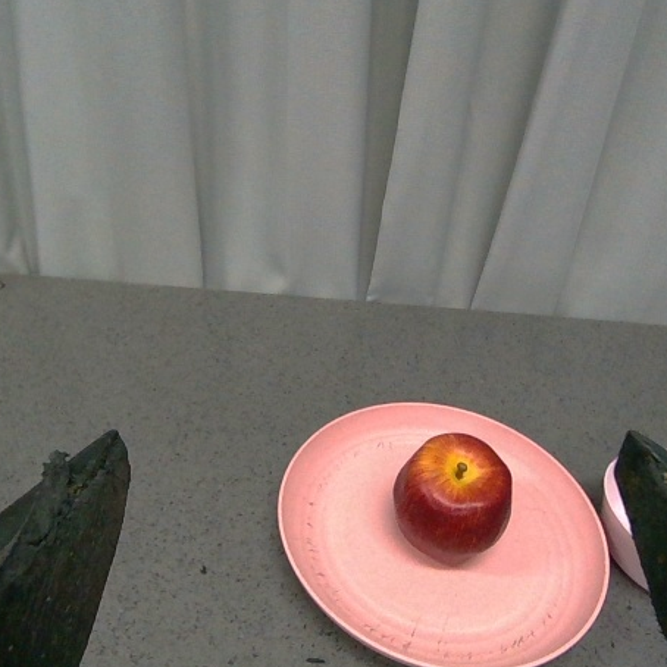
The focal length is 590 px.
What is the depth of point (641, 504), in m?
0.09
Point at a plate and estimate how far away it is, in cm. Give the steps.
Location: (504, 613)
Endpoints: (284, 480), (603, 599)
Apparent span = √((603 - 284)² + (599 - 480)²) = 340 px
True span ≈ 22.4 cm
Distance from the camera = focal length · true span / apparent span = 590 · 22.4 / 340 = 38.9 cm
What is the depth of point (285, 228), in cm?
67.7
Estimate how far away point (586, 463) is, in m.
0.51
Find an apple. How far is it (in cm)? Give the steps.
Location: (454, 482)
Endpoints: (409, 542), (497, 454)
Apparent span = √((497 - 409)² + (542 - 454)²) = 124 px
True span ≈ 8.2 cm
Distance from the camera = focal length · true span / apparent span = 590 · 8.2 / 124 = 39.0 cm
